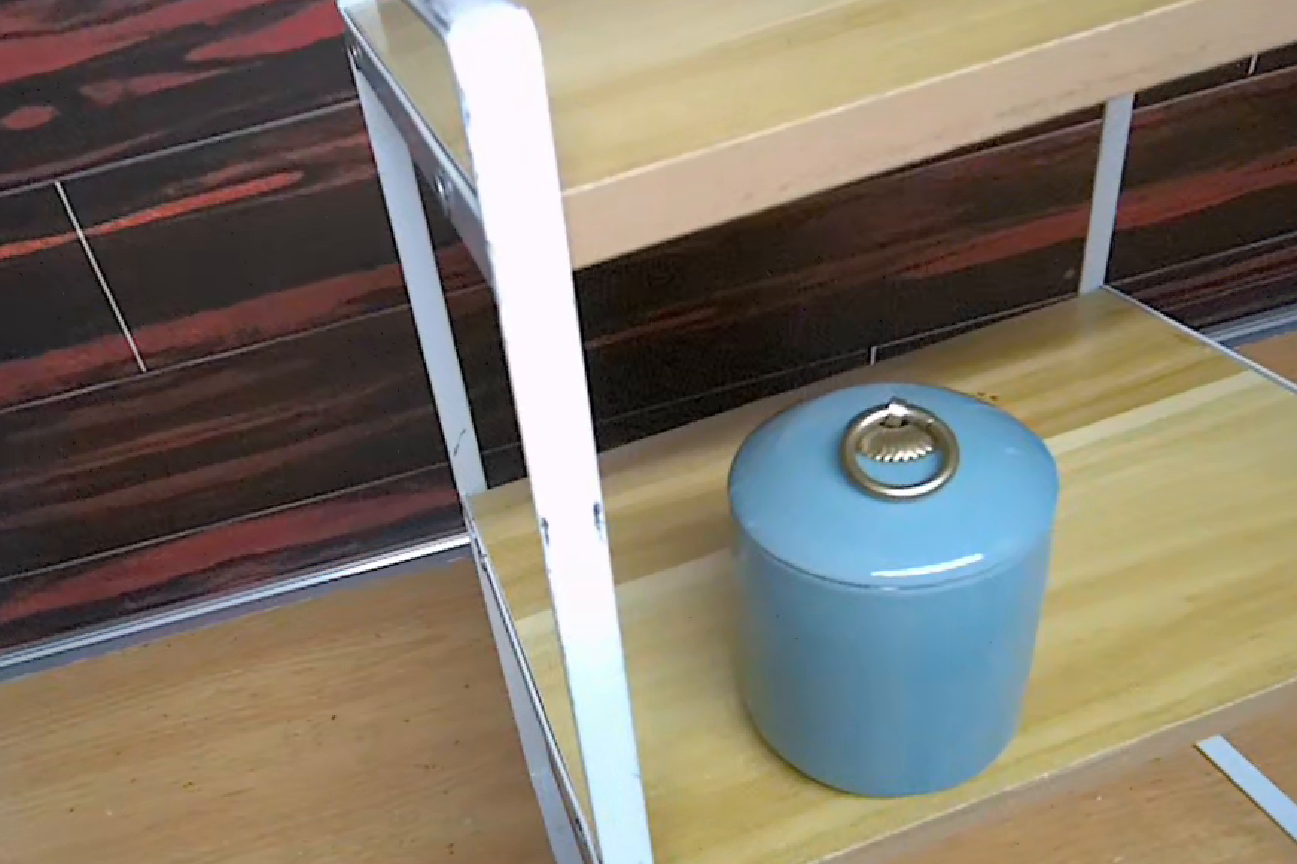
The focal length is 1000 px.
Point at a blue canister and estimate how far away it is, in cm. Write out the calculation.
Position in the image: (897, 492)
Edges: (893, 385), (893, 796)
Span in the image = 796 - 385 = 411 px
Physical span ~ 9.6 cm
Distance = focal length * physical span / span in the image = 1000 * 9.6 / 411 = 23.4 cm
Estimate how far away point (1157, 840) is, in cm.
41.0
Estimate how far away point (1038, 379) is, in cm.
38.4
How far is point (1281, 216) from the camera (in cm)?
65.4
